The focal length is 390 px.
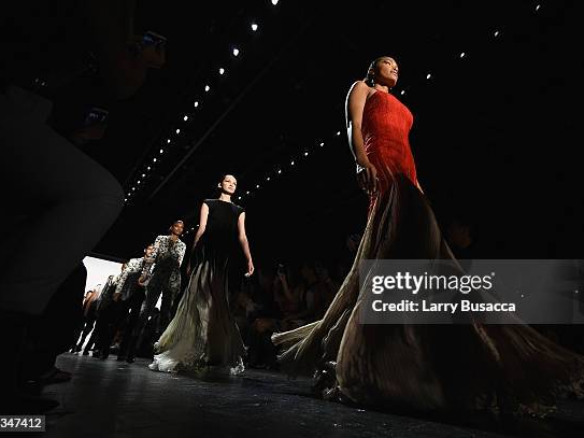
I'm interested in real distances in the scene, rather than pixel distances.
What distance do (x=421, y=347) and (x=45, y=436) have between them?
4.46 feet

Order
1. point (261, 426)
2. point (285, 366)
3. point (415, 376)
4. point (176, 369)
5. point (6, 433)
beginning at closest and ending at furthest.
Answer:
point (6, 433) < point (261, 426) < point (415, 376) < point (285, 366) < point (176, 369)

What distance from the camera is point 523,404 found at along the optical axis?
61.7 inches

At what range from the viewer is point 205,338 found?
3635 mm

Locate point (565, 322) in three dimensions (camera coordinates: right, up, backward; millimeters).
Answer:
(2847, -1075, -3984)

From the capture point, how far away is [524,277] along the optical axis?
13.9 feet

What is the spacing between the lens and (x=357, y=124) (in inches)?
86.1

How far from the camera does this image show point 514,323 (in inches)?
68.0

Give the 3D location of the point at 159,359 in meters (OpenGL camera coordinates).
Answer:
(-1.18, -1.26, -3.50)

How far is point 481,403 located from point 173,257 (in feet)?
14.9

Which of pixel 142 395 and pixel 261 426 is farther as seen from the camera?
pixel 142 395

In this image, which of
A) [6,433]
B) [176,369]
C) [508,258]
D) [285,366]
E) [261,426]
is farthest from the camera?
[508,258]

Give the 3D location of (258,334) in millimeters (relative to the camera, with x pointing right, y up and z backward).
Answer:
(-516, -1787, -6040)

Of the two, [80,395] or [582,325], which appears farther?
[582,325]

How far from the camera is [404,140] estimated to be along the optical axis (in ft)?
7.42

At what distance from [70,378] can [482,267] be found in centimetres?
362

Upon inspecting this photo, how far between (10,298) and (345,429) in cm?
101

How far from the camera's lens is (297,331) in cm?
229

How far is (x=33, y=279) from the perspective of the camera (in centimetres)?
94

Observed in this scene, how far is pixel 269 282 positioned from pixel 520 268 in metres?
4.14

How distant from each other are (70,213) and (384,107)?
1778mm

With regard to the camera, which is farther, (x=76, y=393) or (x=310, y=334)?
(x=310, y=334)

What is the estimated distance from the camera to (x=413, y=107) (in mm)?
6322
